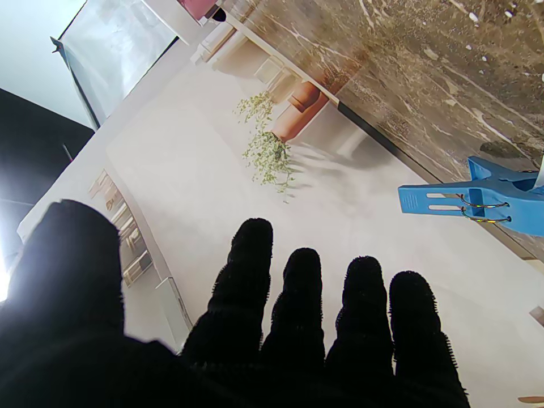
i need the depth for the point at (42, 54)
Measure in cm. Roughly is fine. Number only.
284
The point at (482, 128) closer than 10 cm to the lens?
no
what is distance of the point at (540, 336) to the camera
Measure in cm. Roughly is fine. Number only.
48
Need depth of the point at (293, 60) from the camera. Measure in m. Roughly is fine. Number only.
0.67
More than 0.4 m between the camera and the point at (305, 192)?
yes
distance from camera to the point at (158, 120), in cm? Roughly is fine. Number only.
107
